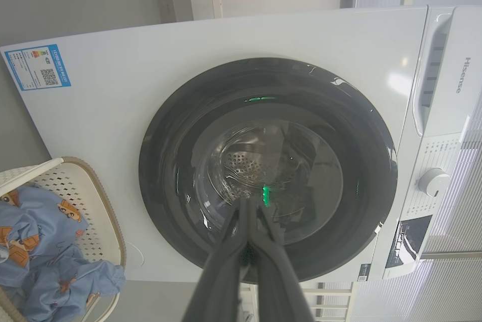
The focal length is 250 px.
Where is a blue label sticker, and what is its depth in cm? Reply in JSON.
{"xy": [35, 63], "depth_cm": 39.7}
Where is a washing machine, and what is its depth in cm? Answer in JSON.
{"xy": [298, 109], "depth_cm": 39.1}
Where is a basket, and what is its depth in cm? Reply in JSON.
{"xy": [64, 175], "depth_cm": 44.0}
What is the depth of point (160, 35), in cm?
36.2
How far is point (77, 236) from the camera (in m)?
0.48
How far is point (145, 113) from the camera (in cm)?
42.2
